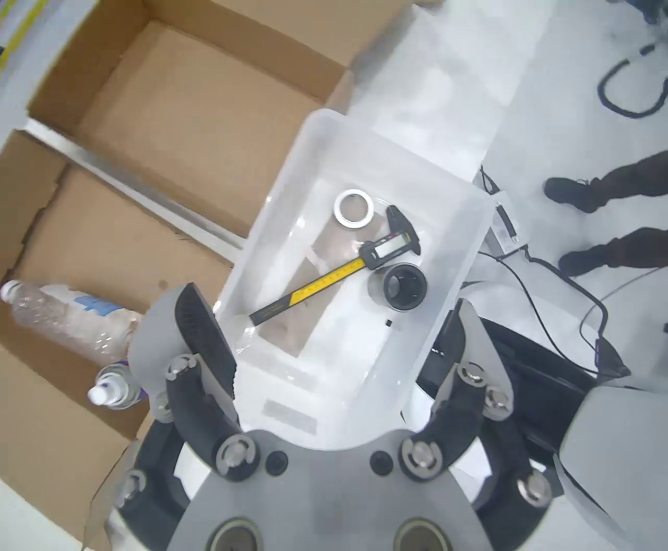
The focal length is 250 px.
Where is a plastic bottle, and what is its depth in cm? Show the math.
Position in the image: (117, 389)
Endpoints: (101, 370), (124, 408)
Span in the image = sqrt((124 - 101)**2 + (408 - 370)**2) = 44 px
Physical span ~ 4.0 cm
Distance = focal length * physical span / span in the image = 250 * 4.0 / 44 = 22.7 cm
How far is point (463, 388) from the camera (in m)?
0.079
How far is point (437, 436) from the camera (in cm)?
6.6
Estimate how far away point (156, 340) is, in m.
0.089
